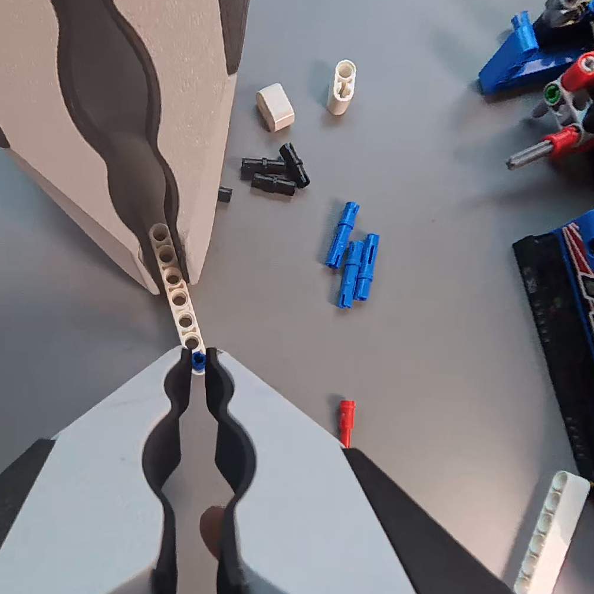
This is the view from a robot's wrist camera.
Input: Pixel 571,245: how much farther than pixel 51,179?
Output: 64 mm
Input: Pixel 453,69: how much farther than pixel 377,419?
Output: 38 mm
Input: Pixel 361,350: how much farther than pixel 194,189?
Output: 38 mm
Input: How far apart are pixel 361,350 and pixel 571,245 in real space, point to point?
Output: 79 mm
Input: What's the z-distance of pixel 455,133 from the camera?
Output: 210 mm
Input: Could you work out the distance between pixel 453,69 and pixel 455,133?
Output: 25 mm
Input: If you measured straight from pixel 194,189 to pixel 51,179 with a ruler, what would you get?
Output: 40 mm
